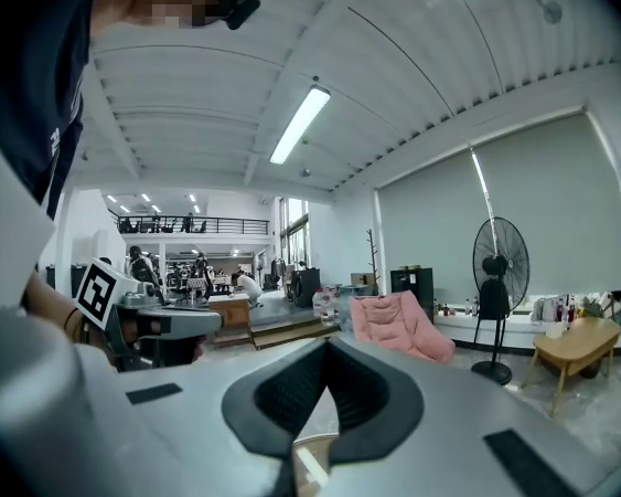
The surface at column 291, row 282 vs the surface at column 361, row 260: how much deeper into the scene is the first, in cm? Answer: around 99 cm
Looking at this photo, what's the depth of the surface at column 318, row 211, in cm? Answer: around 463 cm
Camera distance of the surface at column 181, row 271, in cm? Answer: around 619 cm
